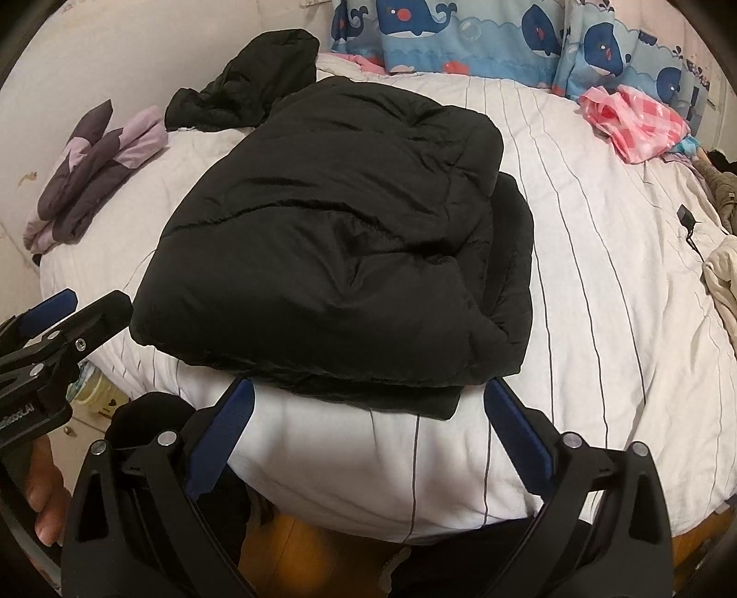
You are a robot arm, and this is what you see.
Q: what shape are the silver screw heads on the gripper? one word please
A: round
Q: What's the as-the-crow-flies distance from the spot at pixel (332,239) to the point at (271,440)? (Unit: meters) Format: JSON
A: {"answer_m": 0.152}
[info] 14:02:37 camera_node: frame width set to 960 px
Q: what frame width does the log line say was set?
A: the frame width was set to 960 px.
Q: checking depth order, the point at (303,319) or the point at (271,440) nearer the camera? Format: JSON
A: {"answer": "point at (303,319)"}
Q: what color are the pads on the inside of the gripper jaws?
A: the pads are dark blue.
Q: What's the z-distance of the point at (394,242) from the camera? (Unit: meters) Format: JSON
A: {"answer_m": 0.146}
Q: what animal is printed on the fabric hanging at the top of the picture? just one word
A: whale
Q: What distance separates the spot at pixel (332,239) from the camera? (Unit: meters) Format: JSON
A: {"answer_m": 0.134}
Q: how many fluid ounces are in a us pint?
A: 16 fluid ounces
